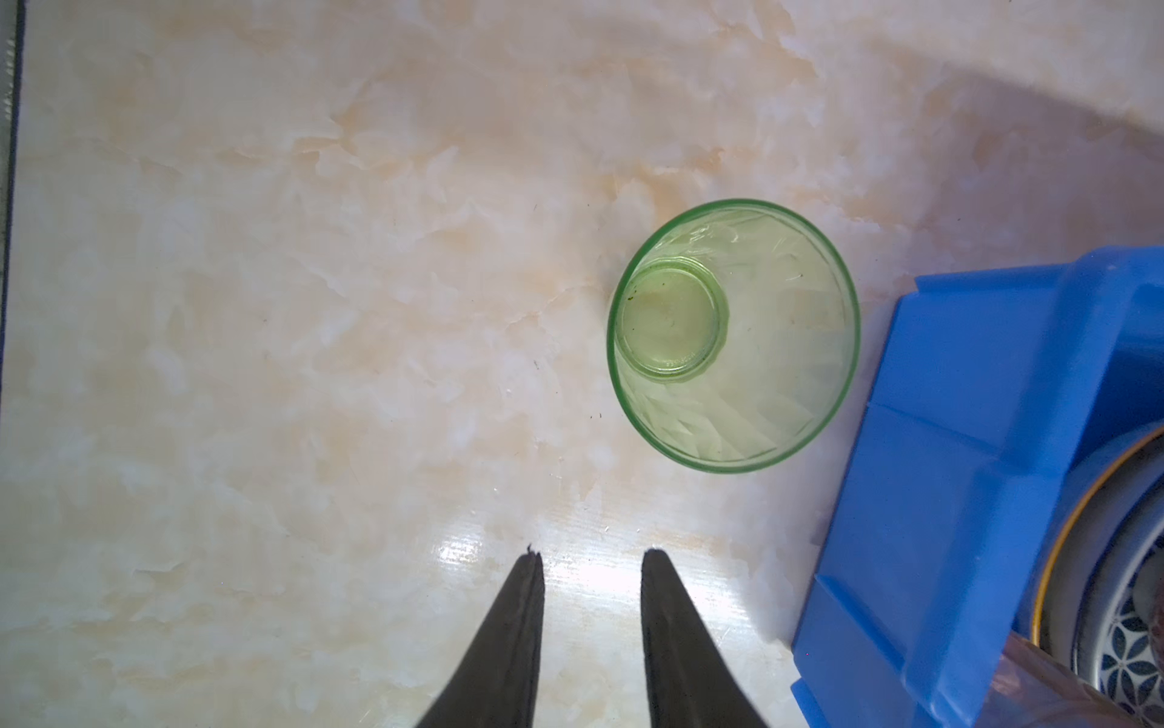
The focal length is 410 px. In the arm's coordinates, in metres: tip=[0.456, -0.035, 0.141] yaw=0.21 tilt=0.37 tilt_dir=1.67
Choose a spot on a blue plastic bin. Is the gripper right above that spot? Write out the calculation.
Blue plastic bin: at (1020, 372)
Going straight down, the gripper lands at: (574, 423)
Offset right in the picture ~ 0.164 m
Offset up in the picture ~ 0.036 m
Picture right, in the arm's axes = (cos(yaw), sin(yaw)) = (cos(0.21), sin(0.21)) = (0.978, 0.208)
Picture up, in the arm's axes = (-sin(yaw), cos(yaw)) = (-0.208, 0.978)
Move = offset right * picture right + offset up * picture up = 0.164 * (0.978, 0.208) + 0.036 * (-0.208, 0.978) = (0.153, 0.069) m
Target = tip + move = (0.456, -0.035) + (0.153, 0.069) = (0.609, 0.034) m
Distance to move = sqrt(0.153**2 + 0.069**2) = 0.168 m
Lined up (within 0.02 m)? 0.168 >= 0.02, so no
